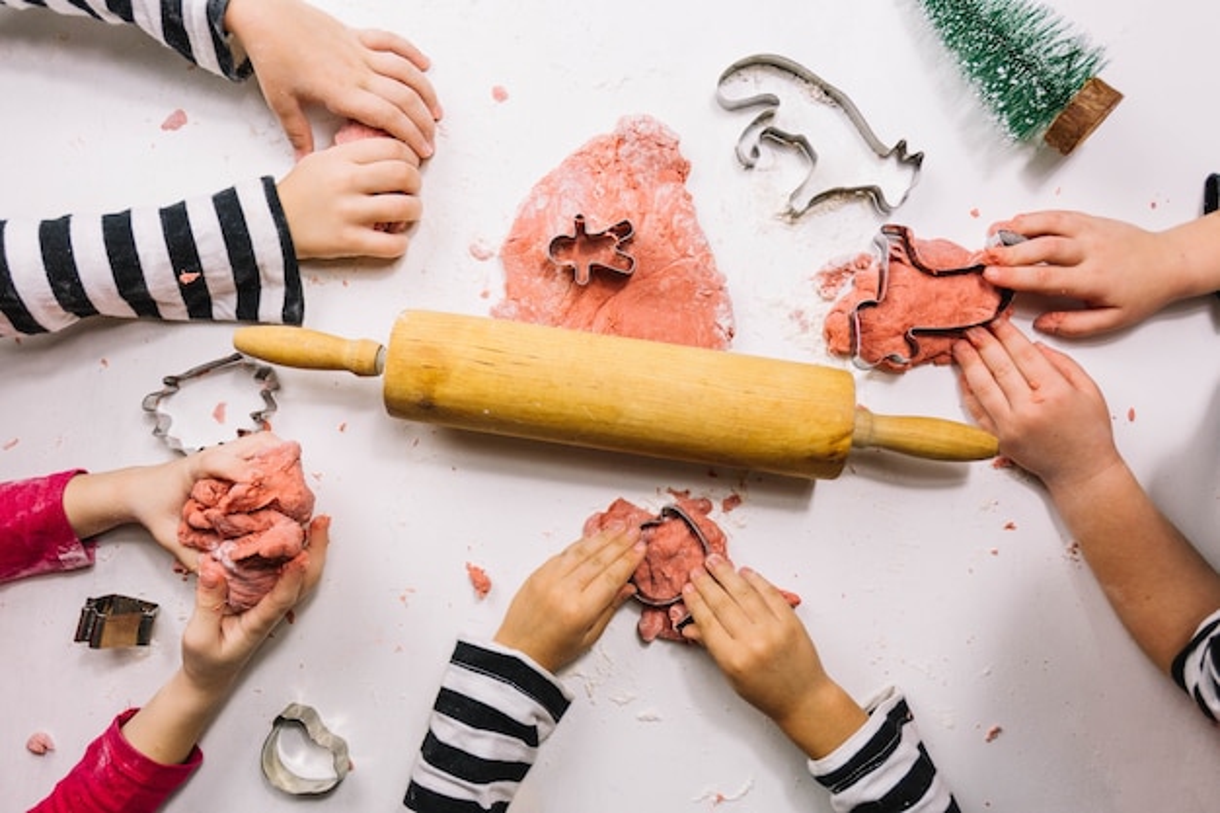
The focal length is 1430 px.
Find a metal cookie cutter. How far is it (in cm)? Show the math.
Pixel: (803, 143)
Edges: (725, 71), (905, 199)
Size in the image = √((905 − 725)² + (199 − 71)²) = 221 px
Real size ≈ 13.1 cm
Distance = focal length × real size ÷ size in the image = 1430 × 13.1 ÷ 221 = 84.8 cm
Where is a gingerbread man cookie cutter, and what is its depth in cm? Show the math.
Pixel: (593, 248)
Edges: (546, 254), (630, 254)
Size in the image = 630 − 546 = 84 px
Real size ≈ 4.8 cm
Distance = focal length × real size ÷ size in the image = 1430 × 4.8 ÷ 84 = 81.7 cm
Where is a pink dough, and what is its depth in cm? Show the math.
Pixel: (655, 244)
Edges: (556, 168), (712, 348)
Size in the image = √((712 − 556)² + (348 − 168)²) = 238 px
Real size ≈ 13.8 cm
Distance = focal length × real size ÷ size in the image = 1430 × 13.8 ÷ 238 = 82.9 cm
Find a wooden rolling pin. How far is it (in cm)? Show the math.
Pixel: (620, 392)
Edges: (234, 340), (994, 445)
Size in the image = √((994 − 234)² + (445 − 340)²) = 767 px
Real size ≈ 41.5 cm
Distance = focal length × real size ÷ size in the image = 1430 × 41.5 ÷ 767 = 77.4 cm
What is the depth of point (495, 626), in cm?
83.0
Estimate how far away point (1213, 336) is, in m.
0.86
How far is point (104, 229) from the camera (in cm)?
80.9
